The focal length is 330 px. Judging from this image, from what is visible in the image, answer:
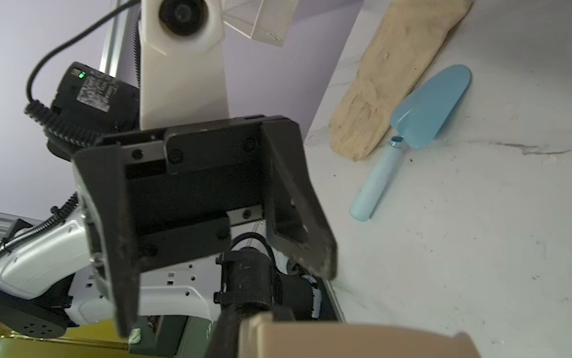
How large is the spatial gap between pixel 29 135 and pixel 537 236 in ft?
2.534

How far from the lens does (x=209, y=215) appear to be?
7.32 inches

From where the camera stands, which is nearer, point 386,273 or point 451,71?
point 451,71

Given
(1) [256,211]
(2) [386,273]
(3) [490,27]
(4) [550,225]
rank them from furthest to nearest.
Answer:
1. (2) [386,273]
2. (3) [490,27]
3. (4) [550,225]
4. (1) [256,211]

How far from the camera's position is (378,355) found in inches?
2.89

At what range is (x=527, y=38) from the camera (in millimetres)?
290

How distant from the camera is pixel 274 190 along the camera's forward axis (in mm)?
173

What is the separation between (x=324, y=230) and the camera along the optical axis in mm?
126

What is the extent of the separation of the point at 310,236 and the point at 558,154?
0.227 meters

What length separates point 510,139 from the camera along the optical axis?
291 millimetres

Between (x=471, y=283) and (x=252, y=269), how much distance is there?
0.249m

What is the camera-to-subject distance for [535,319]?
0.843 ft

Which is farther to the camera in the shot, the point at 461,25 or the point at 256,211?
the point at 461,25

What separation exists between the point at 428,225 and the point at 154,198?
10.99 inches

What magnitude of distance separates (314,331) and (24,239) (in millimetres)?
405

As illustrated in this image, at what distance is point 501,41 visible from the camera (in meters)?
0.311

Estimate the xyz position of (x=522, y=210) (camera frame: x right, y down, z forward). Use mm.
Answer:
(179, 20, 274)

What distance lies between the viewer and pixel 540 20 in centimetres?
28.3

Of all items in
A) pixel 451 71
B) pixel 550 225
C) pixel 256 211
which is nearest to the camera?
pixel 256 211

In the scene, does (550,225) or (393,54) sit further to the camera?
(393,54)

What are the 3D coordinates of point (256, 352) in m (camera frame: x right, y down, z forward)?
(-0.006, 0.032, 0.069)

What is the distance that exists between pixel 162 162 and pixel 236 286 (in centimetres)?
29.4

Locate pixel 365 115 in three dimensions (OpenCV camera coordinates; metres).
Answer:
(0.110, -0.086, 0.469)
